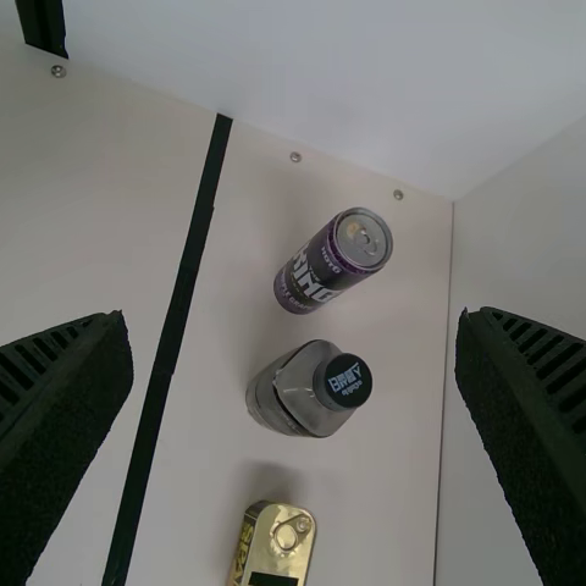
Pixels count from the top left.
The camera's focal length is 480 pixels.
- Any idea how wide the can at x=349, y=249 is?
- around 0.052 m
